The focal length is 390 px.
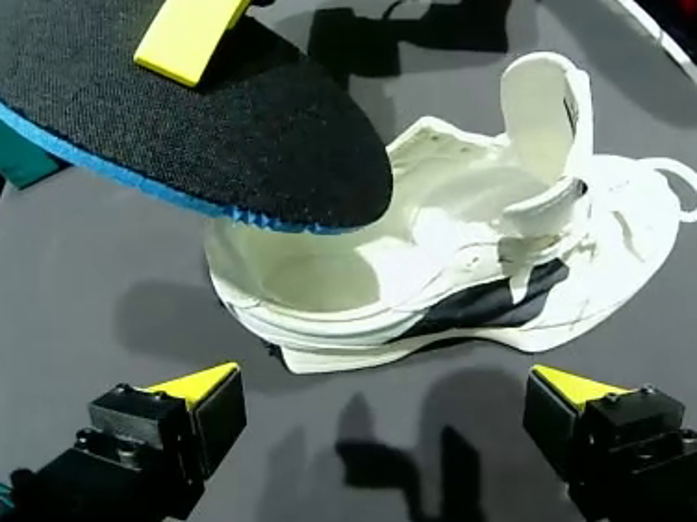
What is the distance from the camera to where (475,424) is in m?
0.22

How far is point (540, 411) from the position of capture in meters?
0.09

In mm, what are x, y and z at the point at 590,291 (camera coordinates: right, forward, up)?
(134, 189, -19)

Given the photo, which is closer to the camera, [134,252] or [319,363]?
[319,363]

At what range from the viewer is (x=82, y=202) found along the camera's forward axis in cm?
36.9

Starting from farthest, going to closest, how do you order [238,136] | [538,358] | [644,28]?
1. [644,28]
2. [538,358]
3. [238,136]

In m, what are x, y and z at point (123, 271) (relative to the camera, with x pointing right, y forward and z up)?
(-0.207, 0.317, -0.013)

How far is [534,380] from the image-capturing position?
0.10 meters

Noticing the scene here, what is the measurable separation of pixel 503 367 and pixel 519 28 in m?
0.37

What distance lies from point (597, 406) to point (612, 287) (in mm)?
157

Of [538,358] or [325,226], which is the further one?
[538,358]

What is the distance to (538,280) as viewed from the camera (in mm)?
181

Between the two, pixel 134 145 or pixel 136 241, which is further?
pixel 136 241

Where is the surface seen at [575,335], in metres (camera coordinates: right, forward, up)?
(0.140, 0.213, -0.050)

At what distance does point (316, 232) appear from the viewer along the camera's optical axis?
0.356 feet

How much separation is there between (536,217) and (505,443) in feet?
0.52

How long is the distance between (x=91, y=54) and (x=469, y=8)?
0.45 meters

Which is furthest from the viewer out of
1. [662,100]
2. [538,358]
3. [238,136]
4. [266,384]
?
[662,100]

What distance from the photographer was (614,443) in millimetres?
58

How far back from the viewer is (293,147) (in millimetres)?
113

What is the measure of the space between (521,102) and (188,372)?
0.27 meters

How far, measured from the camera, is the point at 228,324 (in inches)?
10.88

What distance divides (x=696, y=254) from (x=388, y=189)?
0.27 meters
